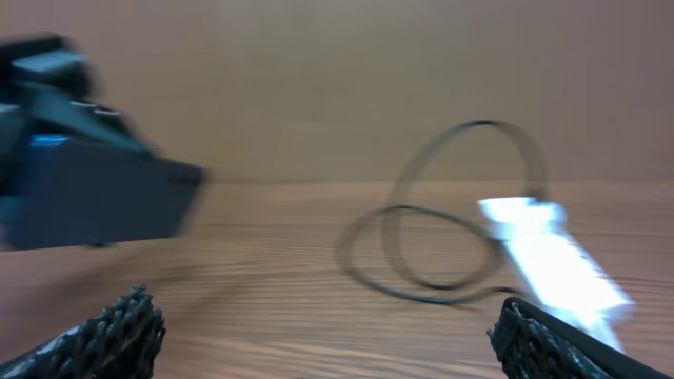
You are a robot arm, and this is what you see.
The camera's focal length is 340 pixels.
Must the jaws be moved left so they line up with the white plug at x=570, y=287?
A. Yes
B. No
B
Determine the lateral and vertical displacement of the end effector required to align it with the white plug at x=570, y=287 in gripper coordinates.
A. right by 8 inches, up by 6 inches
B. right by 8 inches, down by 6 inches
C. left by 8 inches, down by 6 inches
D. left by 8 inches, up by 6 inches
B
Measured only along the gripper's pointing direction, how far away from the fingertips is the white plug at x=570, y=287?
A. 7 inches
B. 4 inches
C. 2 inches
A
